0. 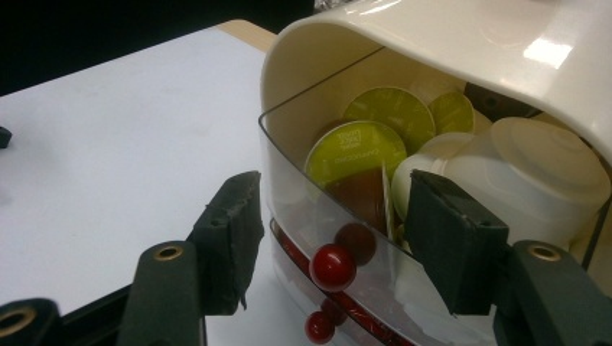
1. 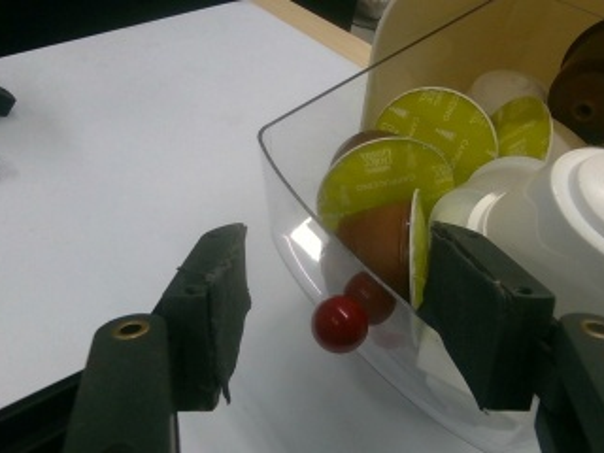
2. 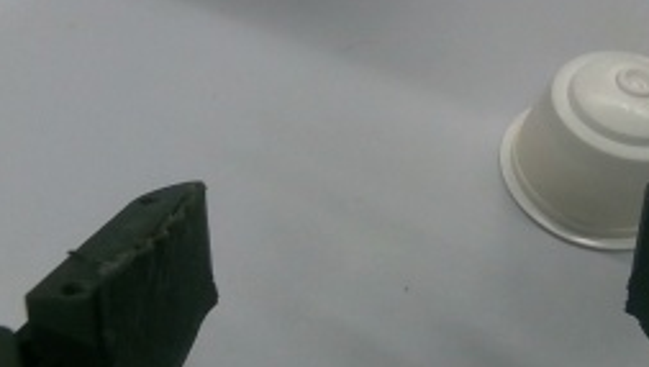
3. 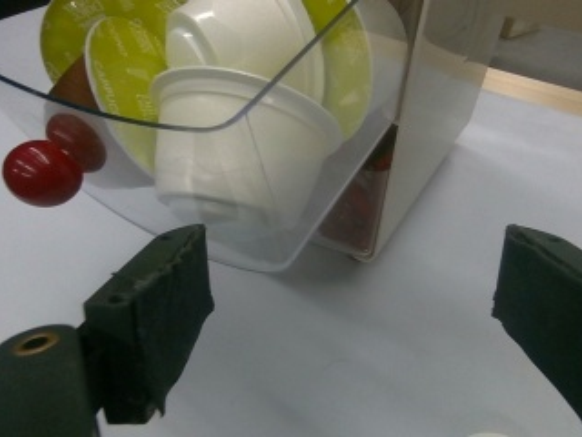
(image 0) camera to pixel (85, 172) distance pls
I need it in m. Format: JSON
{"value_m": 0.316}
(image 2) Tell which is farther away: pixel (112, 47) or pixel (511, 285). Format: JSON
{"value": "pixel (112, 47)"}
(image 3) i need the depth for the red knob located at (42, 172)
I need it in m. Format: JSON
{"value_m": 0.100}
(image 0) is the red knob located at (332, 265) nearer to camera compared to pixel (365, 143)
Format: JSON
{"value": true}
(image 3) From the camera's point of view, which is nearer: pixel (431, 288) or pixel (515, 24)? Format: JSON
{"value": "pixel (431, 288)"}
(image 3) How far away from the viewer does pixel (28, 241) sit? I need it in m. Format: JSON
{"value_m": 0.248}
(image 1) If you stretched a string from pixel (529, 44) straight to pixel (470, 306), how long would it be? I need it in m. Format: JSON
{"value_m": 0.150}
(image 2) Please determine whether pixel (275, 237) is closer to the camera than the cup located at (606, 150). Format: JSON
{"value": false}
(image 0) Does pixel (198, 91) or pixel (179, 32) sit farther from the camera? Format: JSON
{"value": "pixel (179, 32)"}
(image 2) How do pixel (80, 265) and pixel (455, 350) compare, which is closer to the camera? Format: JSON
{"value": "pixel (80, 265)"}
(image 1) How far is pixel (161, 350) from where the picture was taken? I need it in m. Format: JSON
{"value_m": 0.062}
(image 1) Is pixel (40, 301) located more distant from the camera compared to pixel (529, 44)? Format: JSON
{"value": true}
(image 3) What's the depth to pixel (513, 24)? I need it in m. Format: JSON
{"value_m": 1.932}
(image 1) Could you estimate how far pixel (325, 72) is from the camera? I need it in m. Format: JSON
{"value_m": 0.464}
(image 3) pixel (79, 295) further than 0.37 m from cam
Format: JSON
{"value": false}
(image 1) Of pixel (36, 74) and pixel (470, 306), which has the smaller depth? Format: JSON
{"value": "pixel (470, 306)"}
